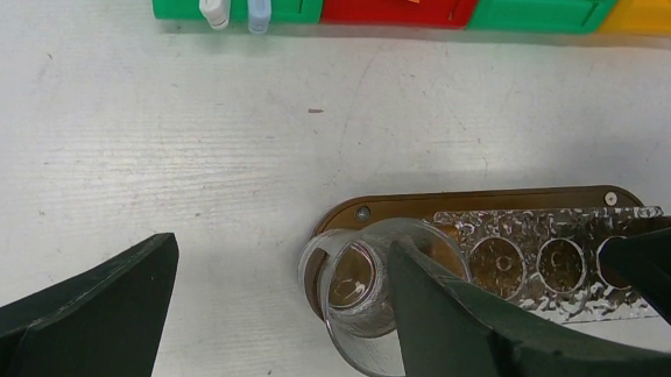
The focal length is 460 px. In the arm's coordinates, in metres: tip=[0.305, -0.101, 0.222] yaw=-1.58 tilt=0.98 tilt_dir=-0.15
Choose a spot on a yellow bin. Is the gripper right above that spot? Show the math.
Yellow bin: pixel (641, 12)
Where the gripper would land: (237, 237)
Gap right in the image ≈ 0.329 m
Gap up in the image ≈ 0.190 m
Image right, in the arm's axes = (cos(yaw), sin(yaw)) = (cos(-1.58), sin(-1.58)) = (-0.009, -1.000)
Image up, in the arm's axes = (-sin(yaw), cos(yaw)) = (1.000, -0.009)
Move = gap right * image right + gap up * image up = 0.329 * (-0.009, -1.000) + 0.190 * (1.000, -0.009) = (0.187, -0.331) m
Target = tip + move = (0.305, -0.101) + (0.187, -0.331) = (0.492, -0.432) m
Length of the move = sqrt(0.187^2 + (-0.331)^2) = 0.380 m
Lined up (within 0.02 m)? 0.380 >= 0.02, so no
